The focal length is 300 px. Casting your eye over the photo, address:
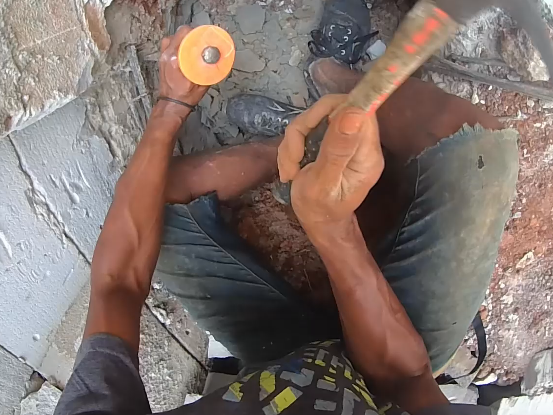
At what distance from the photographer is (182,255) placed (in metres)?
0.397

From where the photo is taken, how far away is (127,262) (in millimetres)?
297

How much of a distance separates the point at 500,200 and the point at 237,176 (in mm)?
378

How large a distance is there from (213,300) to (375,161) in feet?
1.024

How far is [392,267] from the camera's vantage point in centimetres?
31.4

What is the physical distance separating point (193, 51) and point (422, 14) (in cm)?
28.4

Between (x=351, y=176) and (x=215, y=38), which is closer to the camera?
(x=351, y=176)

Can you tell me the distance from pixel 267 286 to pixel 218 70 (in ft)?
1.001

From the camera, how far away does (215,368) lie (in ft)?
2.257

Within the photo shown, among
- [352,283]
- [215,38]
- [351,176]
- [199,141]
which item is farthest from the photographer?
[199,141]

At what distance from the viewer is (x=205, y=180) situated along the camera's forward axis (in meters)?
0.448

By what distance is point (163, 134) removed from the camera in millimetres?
347

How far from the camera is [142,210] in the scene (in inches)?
12.55

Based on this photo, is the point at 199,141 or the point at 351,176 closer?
the point at 351,176

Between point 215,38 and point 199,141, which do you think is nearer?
point 215,38

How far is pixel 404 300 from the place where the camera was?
30.5 cm

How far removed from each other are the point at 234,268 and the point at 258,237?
18.7 centimetres

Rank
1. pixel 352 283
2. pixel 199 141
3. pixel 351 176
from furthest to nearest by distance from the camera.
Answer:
pixel 199 141 → pixel 352 283 → pixel 351 176

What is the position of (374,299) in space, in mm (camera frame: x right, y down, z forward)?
(94, 88, 266)

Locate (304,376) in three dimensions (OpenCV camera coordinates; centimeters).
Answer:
(2.5, 15.3, 24.0)

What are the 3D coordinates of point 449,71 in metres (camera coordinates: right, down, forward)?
(0.206, -0.164, 0.288)

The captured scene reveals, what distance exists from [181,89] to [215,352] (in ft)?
1.869

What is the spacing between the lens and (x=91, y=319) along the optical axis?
234 mm
